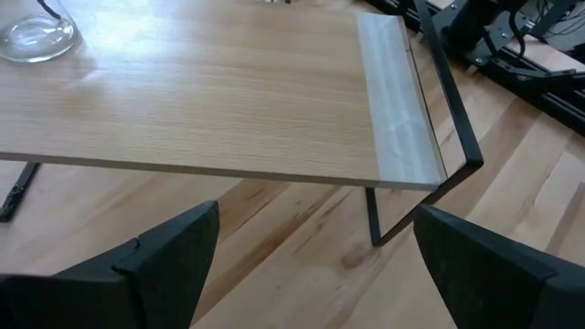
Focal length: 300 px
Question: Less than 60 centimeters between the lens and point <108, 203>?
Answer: Yes

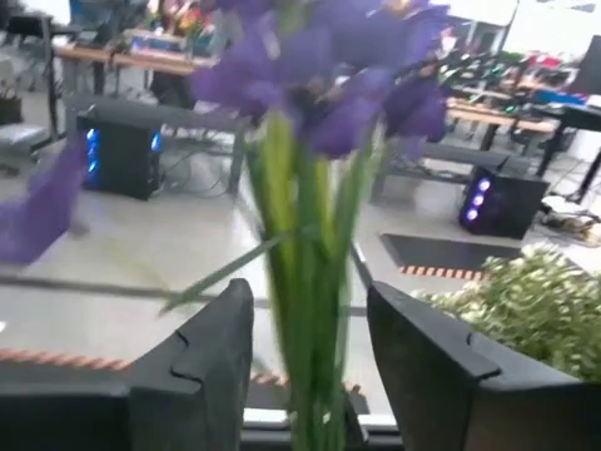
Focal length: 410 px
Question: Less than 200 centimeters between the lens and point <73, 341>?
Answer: Yes

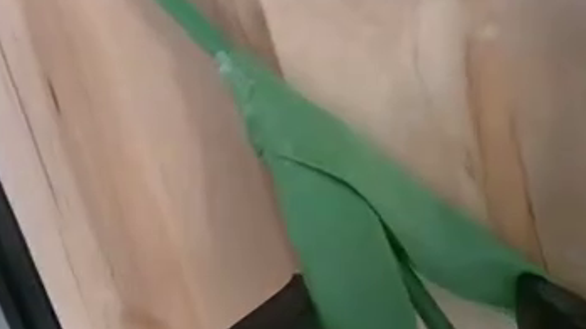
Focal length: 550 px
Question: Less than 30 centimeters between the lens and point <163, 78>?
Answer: Yes

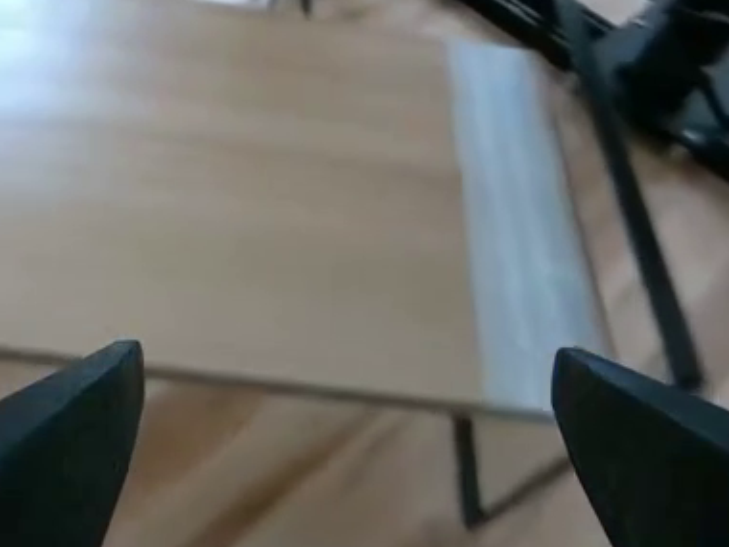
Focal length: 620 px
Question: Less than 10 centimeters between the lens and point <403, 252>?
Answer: No

